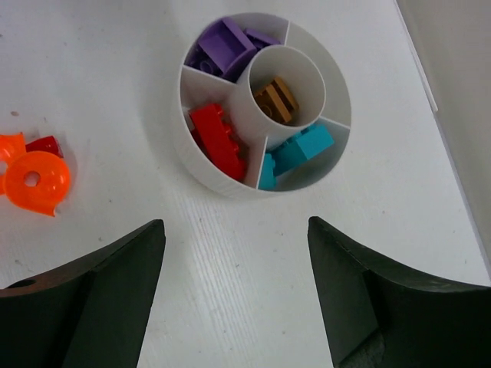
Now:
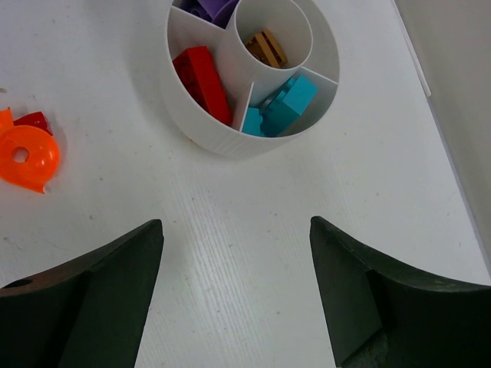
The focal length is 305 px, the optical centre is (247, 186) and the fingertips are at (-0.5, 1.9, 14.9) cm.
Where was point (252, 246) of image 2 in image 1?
[258, 266]
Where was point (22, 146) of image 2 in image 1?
[34, 170]
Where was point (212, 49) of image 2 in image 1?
[223, 100]
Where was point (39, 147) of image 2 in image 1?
[51, 172]
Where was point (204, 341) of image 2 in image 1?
[210, 362]
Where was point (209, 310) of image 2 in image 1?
[216, 331]
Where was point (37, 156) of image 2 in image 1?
[48, 180]
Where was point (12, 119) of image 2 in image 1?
[24, 143]
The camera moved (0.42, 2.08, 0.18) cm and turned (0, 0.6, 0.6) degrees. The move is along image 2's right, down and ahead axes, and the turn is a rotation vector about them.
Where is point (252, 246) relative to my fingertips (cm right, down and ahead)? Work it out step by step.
Match in image 1: (258, 266)
Lens distortion: small
Without the rotation = (258, 266) rotated by (0, -0.6, -0.6) degrees = (256, 266)
Shift in y = 266 - 246 = 20 px
Pixels from centre = 266 - 186 = 80 px
Depth = (focal length * move down - pixels from centre * move ahead) / shift = (305 * 2.08 - 80 * 0.18) / 20 = (634.4 - 14.4) / 20 = 620 / 20 = 31.0 cm
Right of the camera = (x - centre x) * depth / focal length = (252 - 247) * 31.0 / 305 = 0.5 cm
Down from the camera = (y - centre y) * depth / focal length = (246 - 186) * 31.0 / 305 = 6.1 cm
Offset = (right, down, depth) - fingertips = (0.5, 6.1, 31.0) - (-0.5, 1.9, 14.9) = (1.0, 4.2, 16.1) cm
Between the fingers? no
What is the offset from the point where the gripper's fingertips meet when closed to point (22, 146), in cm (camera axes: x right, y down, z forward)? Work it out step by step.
Match in image 1: (34, 170)
Lens distortion: small
Without the rotation = (34, 170) rotated by (0, -0.6, -0.6) degrees = (29, 172)
Shift in y = 172 - 146 = 26 px
Pixels from centre = 172 - 186 = -14 px
Depth = (focal length * move down - pixels from centre * move ahead) / shift = (305 * 2.08 - (-14) * 0.18) / 26 = (634.4 - (-2.52)) / 26 = 636.92 / 26 = 24.5 cm
Right of the camera ≈ -18.3 cm
Down from the camera ≈ -3.3 cm
Offset = (right, down, depth) - fingertips = (-18.3, -3.3, 24.5) - (-0.5, 1.9, 14.9) = (-17.8, -5.2, 9.6) cm
Between the fingers? no
